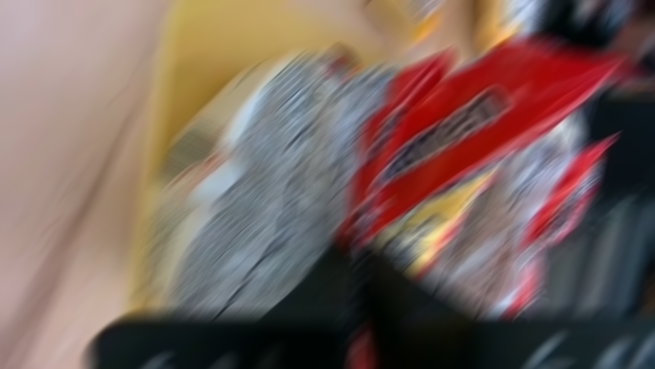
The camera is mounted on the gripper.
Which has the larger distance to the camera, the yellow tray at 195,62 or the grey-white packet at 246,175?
The yellow tray.
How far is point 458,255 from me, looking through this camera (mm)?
136 millimetres.
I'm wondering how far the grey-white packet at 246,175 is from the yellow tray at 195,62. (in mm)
76 millimetres.
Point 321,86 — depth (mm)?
119 millimetres.
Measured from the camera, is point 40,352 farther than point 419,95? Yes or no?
Yes.
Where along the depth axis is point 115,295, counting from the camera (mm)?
150 millimetres.
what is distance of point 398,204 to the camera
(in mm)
101 millimetres.
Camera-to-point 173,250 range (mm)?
110 millimetres.
